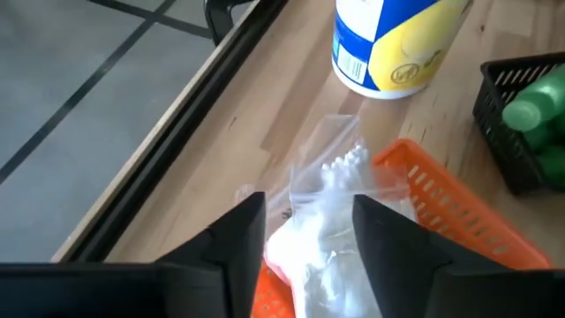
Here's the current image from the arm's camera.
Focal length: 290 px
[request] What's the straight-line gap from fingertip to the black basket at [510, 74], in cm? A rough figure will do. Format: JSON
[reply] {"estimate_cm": 23}
